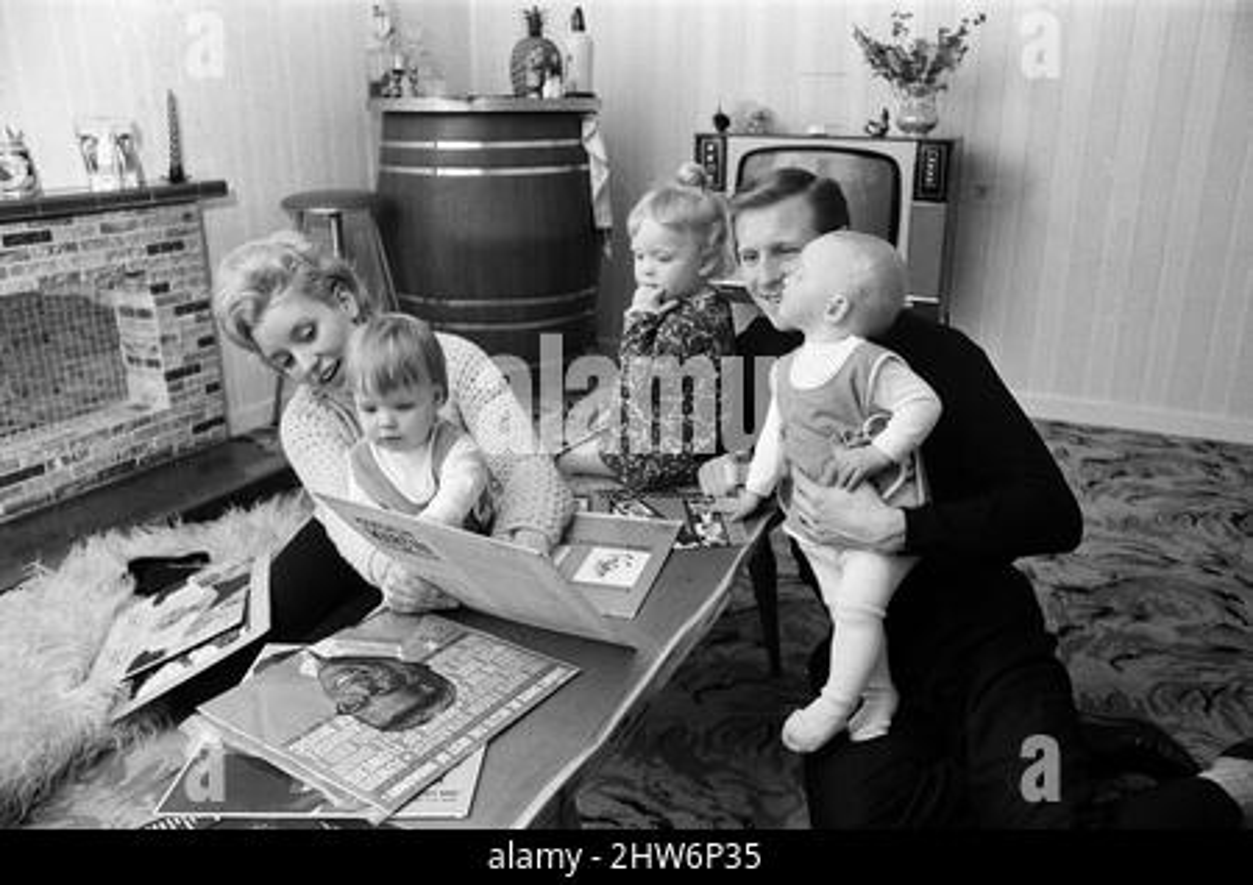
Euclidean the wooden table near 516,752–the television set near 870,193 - 2.35 m
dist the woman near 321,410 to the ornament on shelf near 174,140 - 1.58 m
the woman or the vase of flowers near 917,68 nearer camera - the woman
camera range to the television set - 3.67 m
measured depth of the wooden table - 1.66 m
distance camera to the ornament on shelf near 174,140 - 3.39 m
